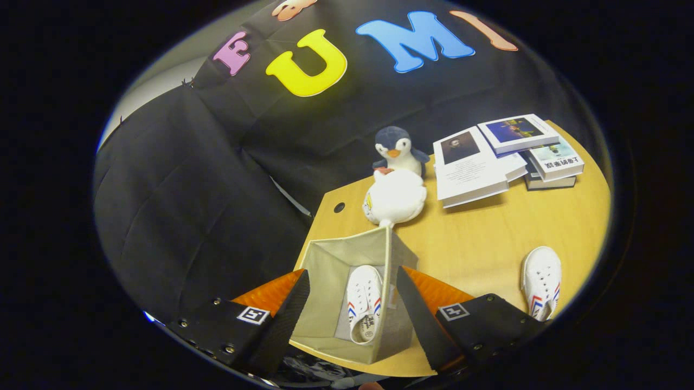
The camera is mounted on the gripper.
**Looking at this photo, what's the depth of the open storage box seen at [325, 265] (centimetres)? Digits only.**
35.2

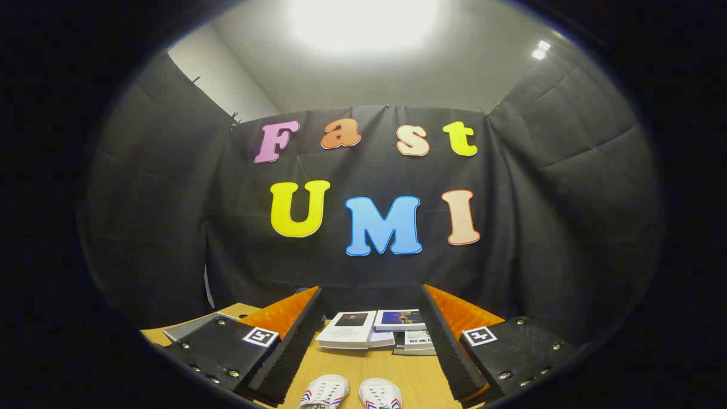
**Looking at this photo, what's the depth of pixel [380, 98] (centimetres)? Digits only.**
227.1

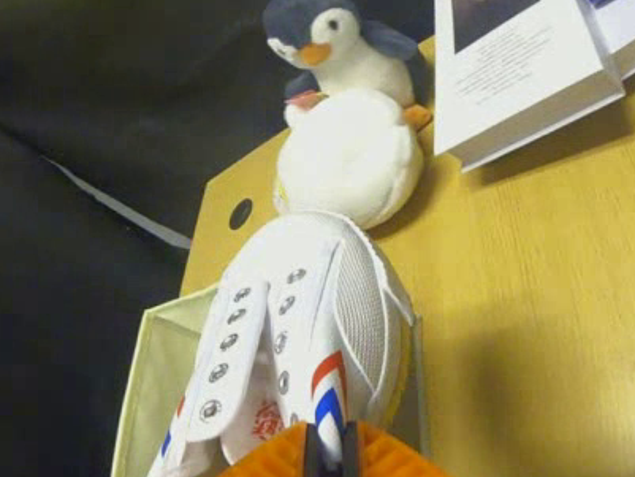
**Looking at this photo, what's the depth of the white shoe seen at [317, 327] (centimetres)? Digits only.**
15.8

